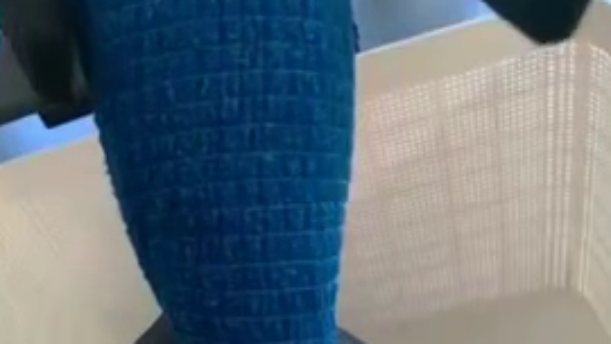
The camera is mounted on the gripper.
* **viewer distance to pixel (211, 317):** 0.075 m
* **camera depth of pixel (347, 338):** 0.095 m
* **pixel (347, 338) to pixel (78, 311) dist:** 0.412 m
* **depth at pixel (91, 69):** 0.076 m
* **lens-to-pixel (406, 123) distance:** 0.438 m
